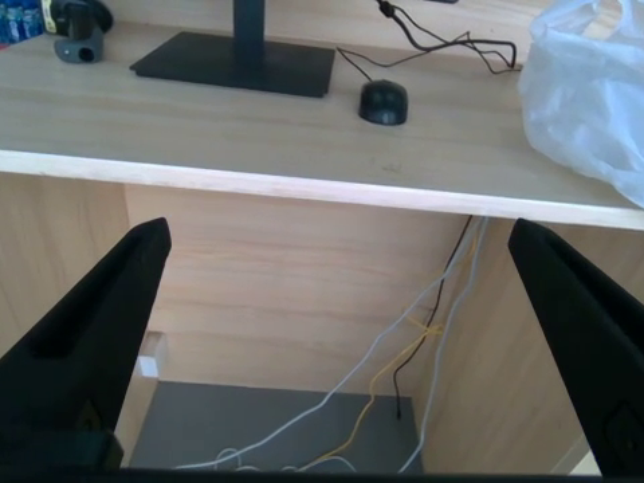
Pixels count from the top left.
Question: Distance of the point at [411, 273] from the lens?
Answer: 977 mm.

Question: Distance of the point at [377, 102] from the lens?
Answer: 459 mm.

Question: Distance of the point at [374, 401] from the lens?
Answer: 1181 mm.

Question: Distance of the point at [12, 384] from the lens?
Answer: 70 mm.

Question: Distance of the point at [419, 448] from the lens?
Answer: 1107 mm.

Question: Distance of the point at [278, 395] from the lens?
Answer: 1175 mm.

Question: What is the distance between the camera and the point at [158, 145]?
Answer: 377 mm.

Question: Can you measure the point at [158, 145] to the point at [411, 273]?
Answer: 704 mm.

